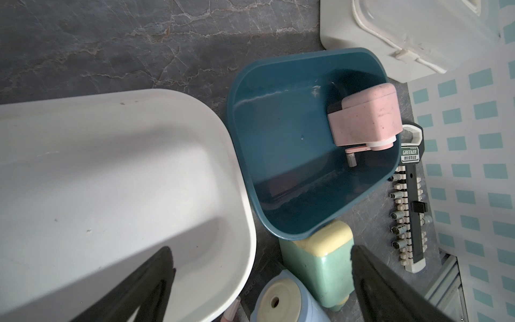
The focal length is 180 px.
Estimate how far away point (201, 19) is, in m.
0.207
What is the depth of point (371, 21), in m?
0.230
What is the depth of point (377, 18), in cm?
22.7
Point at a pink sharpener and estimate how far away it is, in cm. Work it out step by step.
Position in the image: (365, 121)
Edges: (353, 93), (382, 149)
Span in the image = √((382 − 353)² + (149 − 93)²) = 63 px
Actual span ≈ 7.9 cm
Depth = focal length × actual span / span in the image = 180 × 7.9 / 63 = 22.6 cm
